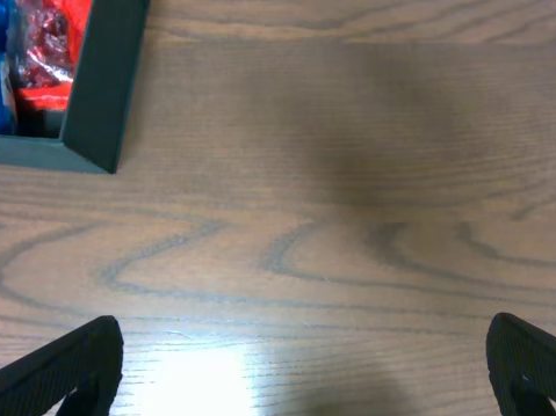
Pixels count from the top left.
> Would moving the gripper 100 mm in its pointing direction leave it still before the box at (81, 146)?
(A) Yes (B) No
A
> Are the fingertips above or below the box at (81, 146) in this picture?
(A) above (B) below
B
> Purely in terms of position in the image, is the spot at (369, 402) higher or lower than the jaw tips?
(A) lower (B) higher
A
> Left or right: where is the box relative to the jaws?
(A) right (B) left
B
